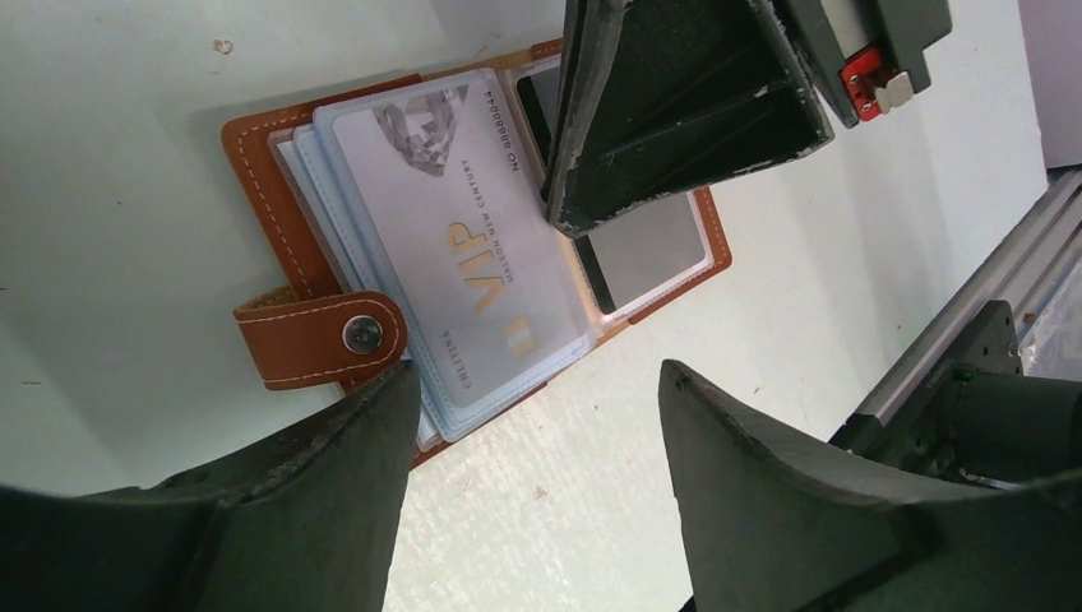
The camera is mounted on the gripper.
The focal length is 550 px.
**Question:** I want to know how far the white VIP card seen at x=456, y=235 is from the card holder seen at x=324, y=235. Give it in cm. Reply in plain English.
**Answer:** They're about 4 cm apart.

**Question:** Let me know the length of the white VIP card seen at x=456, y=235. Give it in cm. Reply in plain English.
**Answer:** 10 cm, roughly.

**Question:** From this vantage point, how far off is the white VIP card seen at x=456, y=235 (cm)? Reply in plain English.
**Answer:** The white VIP card seen at x=456, y=235 sits about 16 cm away.

